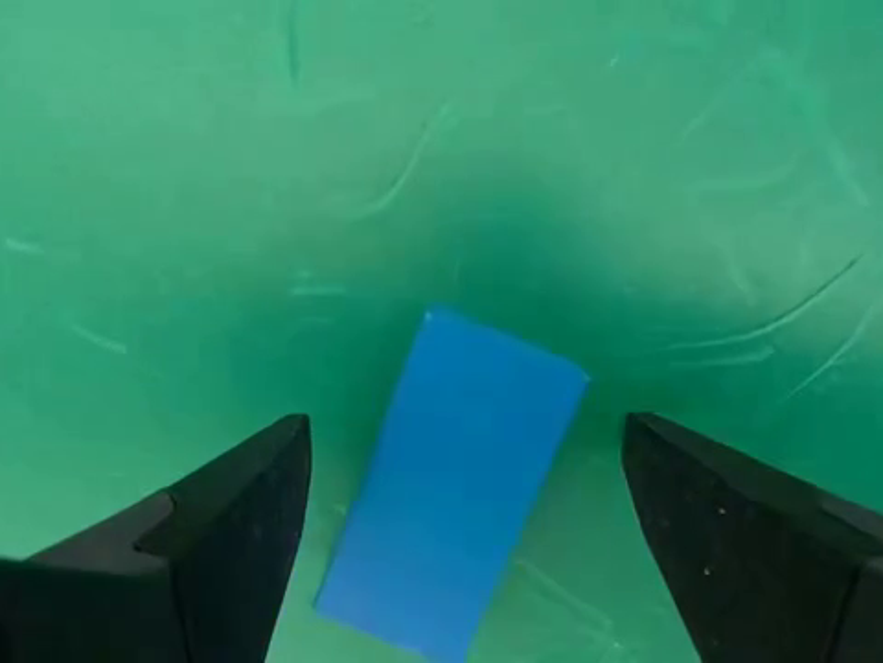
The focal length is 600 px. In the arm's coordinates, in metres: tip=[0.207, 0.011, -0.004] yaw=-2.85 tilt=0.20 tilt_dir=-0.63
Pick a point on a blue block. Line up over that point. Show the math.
Blue block: at (451, 483)
Going straight down, the gripper lands at: (463, 435)
Error right in the picture ≈ -0.001 m
Error up in the picture ≈ -0.008 m
Picture right, in the arm's axes = (cos(yaw), sin(yaw)) = (cos(-2.85), sin(-2.85)) = (-0.958, -0.287)
Picture up, in the arm's axes = (-sin(yaw), cos(yaw)) = (0.287, -0.958)
Move = error right × picture right + error up × picture up = -0.001 × (-0.958, -0.287) + (-0.008) × (0.287, -0.958) = (-0.001, 0.008) m
Goal = tip + move = (0.207, 0.011) + (-0.001, 0.008) = (0.206, 0.019) m
Distance to move = √((-0.001)² + 0.008²) = 0.008 m
Lined up already (within 0.02 m)? 0.008 < 0.02, so yes
